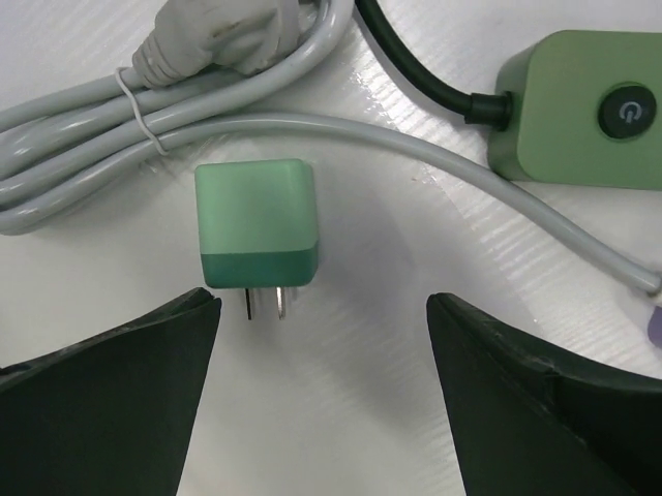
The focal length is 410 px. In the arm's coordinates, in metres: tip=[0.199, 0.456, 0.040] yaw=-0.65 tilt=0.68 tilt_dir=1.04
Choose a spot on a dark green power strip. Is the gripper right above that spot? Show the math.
Dark green power strip: pixel (584, 88)
Going straight down, the gripper lands at: (327, 280)
Offset right in the image ≈ 0.080 m
Offset up in the image ≈ 0.071 m
Image right, in the arm's axes = (cos(yaw), sin(yaw)) = (cos(-0.65), sin(-0.65)) = (0.796, -0.605)
Image up, in the arm's axes = (-sin(yaw), cos(yaw)) = (0.605, 0.796)
Move = offset right * image right + offset up * image up = 0.080 * (0.796, -0.605) + 0.071 * (0.605, 0.796) = (0.107, 0.008) m
Target = tip + move = (0.199, 0.456) + (0.107, 0.008) = (0.306, 0.464) m
Distance to move = sqrt(0.107^2 + 0.008^2) = 0.107 m
Lined up (within 0.02 m)? 0.107 >= 0.02, so no
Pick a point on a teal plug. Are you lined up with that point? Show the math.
Teal plug: pixel (256, 206)
Going straight down, the gripper lands at: (327, 280)
Offset right in the image ≈ -0.023 m
Offset up in the image ≈ 0.033 m
Image right, in the arm's axes = (cos(yaw), sin(yaw)) = (cos(-0.65), sin(-0.65)) = (0.796, -0.605)
Image up, in the arm's axes = (-sin(yaw), cos(yaw)) = (0.605, 0.796)
Move = offset right * image right + offset up * image up = -0.023 * (0.796, -0.605) + 0.033 * (0.605, 0.796) = (0.002, 0.040) m
Target = tip + move = (0.199, 0.456) + (0.002, 0.040) = (0.201, 0.496) m
Distance to move = sqrt(0.002^2 + 0.040^2) = 0.040 m
Lined up (within 0.02 m)? 0.040 >= 0.02, so no
